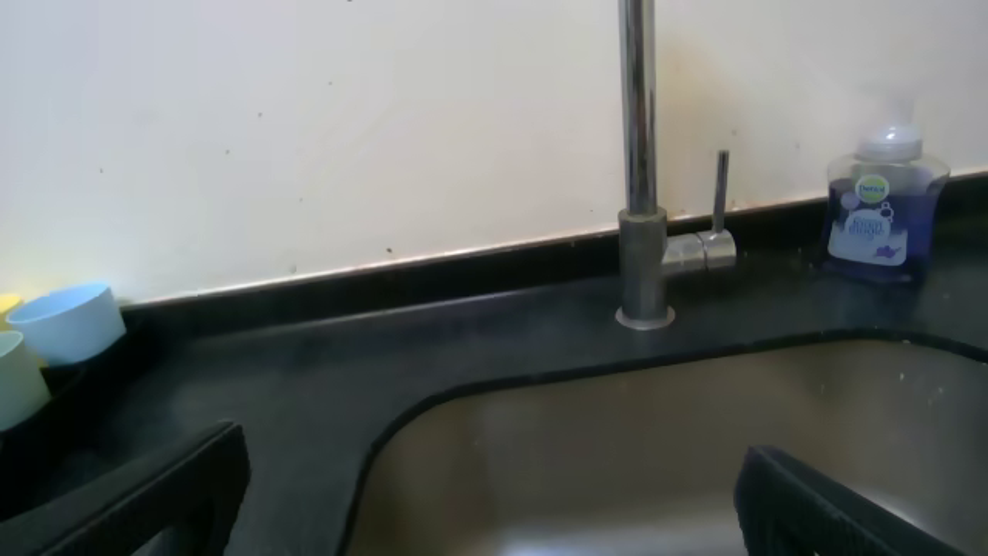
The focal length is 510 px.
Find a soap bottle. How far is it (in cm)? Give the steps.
Position in the image: (886, 178)
Edges: (863, 279), (899, 125)
Apparent span = sqrt((899 - 863)**2 + (279 - 125)**2) = 158 px
True span ~ 12.4 cm
Depth = focal length * true span / apparent span = 510 * 12.4 / 158 = 40.0 cm
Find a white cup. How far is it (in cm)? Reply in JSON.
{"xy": [25, 396], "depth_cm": 38.8}
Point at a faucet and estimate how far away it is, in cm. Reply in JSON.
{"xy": [656, 255], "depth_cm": 39.2}
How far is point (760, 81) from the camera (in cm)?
44.4
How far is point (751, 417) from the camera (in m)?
0.40
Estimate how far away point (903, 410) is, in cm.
37.1
